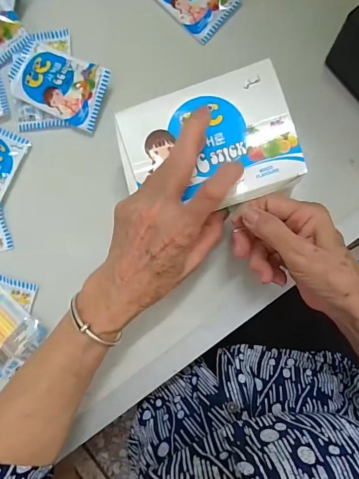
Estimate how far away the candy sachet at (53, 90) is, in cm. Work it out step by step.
Endpoints: (9, 73), (110, 74)
Actual size ≈ 10.6 cm
Size in pixels = √((110 - 9)² + (74 - 73)²) = 101 px
Focal length ≈ 340 px
Depth = focal length · actual size / size in pixels = 340 · 10.6 / 101 = 35.7 cm
